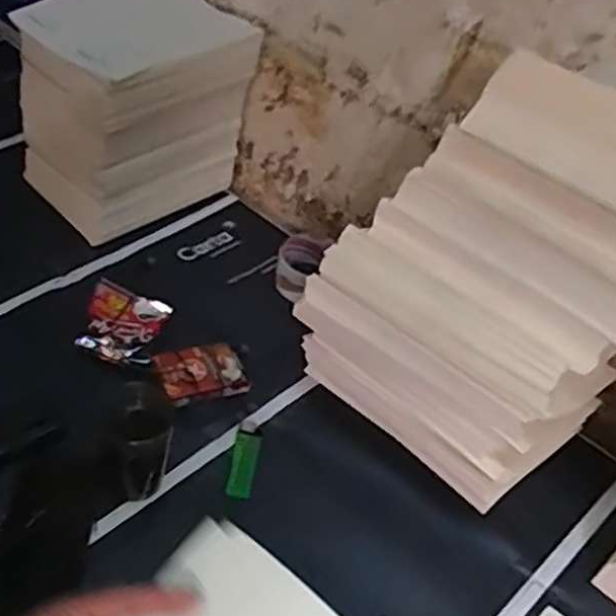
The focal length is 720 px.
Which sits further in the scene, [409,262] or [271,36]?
[271,36]

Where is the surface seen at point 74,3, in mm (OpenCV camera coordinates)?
(-263, -337, 810)

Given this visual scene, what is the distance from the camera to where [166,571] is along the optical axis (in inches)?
16.19

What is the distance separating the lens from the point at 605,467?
74.5 centimetres

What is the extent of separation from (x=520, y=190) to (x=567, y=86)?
0.250 feet

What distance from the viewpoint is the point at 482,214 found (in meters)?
0.60

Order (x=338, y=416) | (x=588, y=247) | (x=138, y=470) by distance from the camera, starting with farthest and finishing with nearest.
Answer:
1. (x=338, y=416)
2. (x=138, y=470)
3. (x=588, y=247)

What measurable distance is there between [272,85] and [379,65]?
0.525 feet

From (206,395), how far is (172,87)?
0.34 meters

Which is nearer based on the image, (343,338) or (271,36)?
(343,338)

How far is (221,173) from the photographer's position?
962 mm

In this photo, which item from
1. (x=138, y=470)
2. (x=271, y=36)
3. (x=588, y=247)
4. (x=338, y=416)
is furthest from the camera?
(x=271, y=36)

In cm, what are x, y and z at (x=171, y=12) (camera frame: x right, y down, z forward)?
(-16.0, -33.7, 85.2)

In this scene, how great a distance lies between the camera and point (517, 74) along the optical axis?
578mm

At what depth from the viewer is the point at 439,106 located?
2.484ft

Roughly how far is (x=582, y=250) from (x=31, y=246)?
2.630 ft

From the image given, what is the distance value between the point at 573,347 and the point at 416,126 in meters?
0.32

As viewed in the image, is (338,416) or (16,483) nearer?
(16,483)

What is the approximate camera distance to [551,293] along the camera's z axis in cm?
58.3

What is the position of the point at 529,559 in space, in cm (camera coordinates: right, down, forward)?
(19.3, 22.5, 65.7)

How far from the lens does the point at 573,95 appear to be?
1.842 feet

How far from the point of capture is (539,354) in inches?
23.12

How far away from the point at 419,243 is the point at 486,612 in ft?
1.03
